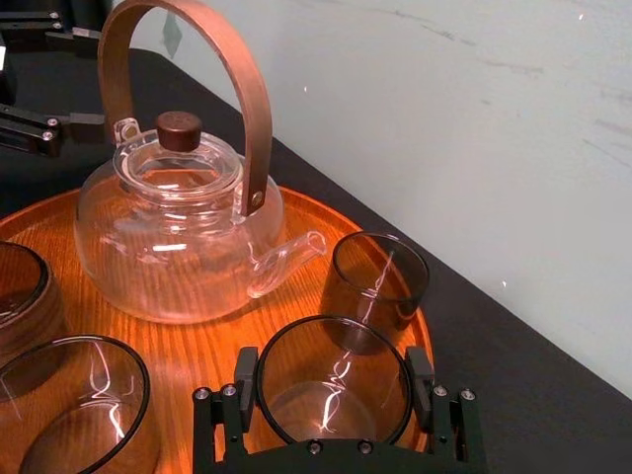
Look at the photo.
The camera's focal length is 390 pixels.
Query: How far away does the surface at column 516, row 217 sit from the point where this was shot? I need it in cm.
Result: roughly 32 centimeters
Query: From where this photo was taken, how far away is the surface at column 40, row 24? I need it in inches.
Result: roughly 10 inches
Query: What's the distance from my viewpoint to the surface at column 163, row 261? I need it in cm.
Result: roughly 23 centimeters
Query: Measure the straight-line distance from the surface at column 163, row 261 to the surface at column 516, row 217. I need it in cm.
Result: roughly 27 centimeters
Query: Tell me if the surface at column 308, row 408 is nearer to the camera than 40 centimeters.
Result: yes
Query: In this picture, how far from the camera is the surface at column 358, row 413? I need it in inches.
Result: roughly 7 inches
